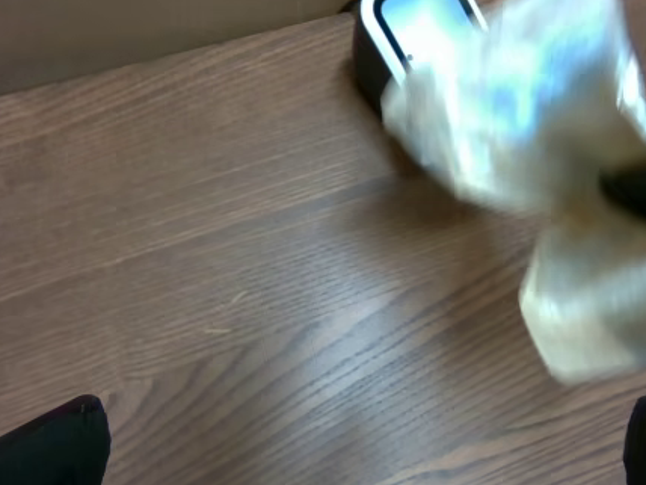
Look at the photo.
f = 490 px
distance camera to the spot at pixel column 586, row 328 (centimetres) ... 24
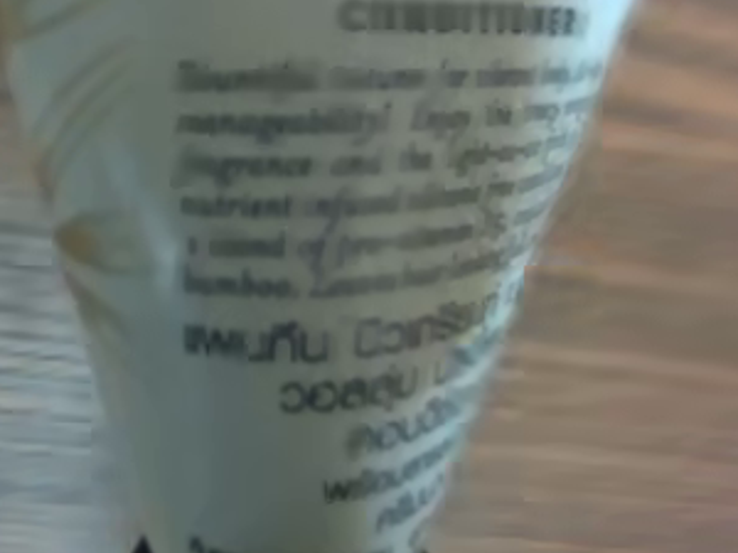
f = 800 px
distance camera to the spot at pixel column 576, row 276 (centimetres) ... 13
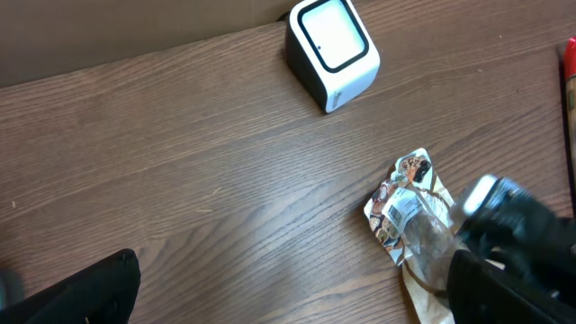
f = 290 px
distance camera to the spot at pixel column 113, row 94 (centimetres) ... 39
